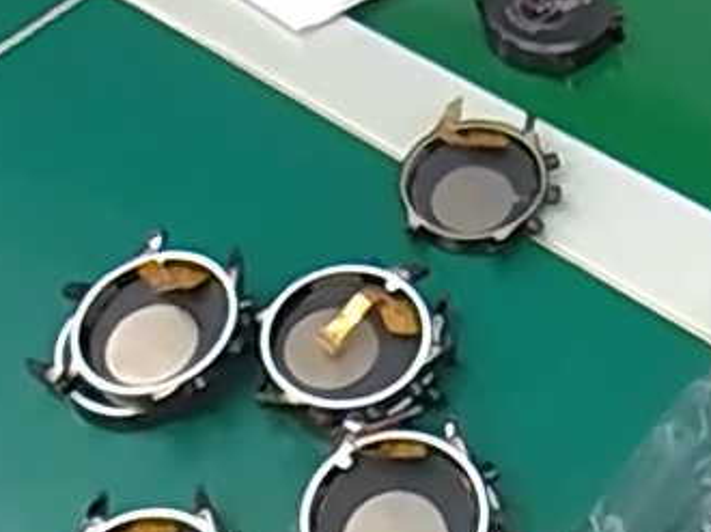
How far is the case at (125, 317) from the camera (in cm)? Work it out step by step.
Endpoints: (37, 379), (239, 257)
Physical size: about 6.4 cm
Size in pixels = sqrt((239 - 37)^2 + (379 - 257)^2) = 236 px
Focal length: about 1270 px
Distance from the camera = focal length * physical size / size in pixels = 1270 * 6.4 / 236 = 34.4 cm
